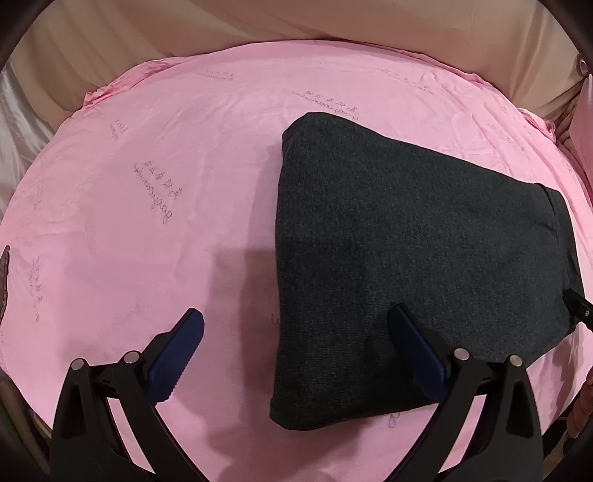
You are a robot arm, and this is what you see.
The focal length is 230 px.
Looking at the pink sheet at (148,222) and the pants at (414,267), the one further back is the pink sheet.
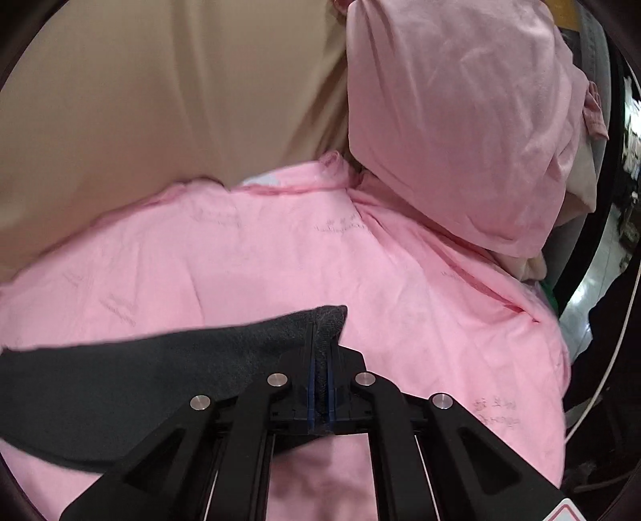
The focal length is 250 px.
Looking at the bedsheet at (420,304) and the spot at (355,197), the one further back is the spot at (355,197).
